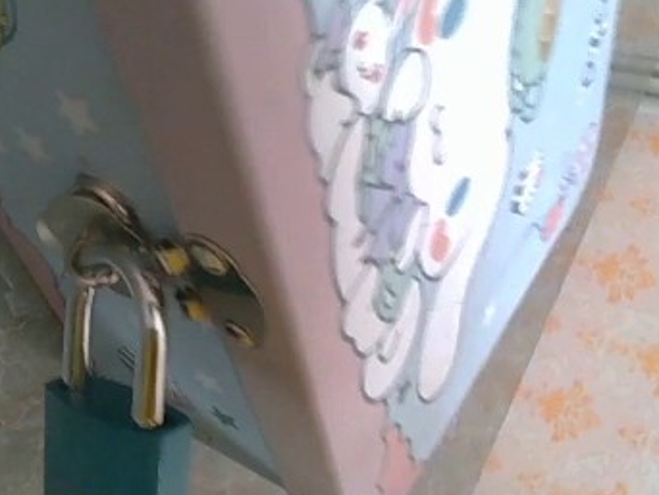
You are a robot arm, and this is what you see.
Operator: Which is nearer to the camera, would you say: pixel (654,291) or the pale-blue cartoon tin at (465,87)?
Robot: pale-blue cartoon tin at (465,87)
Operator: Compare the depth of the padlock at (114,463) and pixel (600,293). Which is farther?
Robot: pixel (600,293)
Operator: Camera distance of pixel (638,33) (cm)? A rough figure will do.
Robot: 62
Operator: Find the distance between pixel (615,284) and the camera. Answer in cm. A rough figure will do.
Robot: 75
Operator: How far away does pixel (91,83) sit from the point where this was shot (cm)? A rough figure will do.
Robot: 8
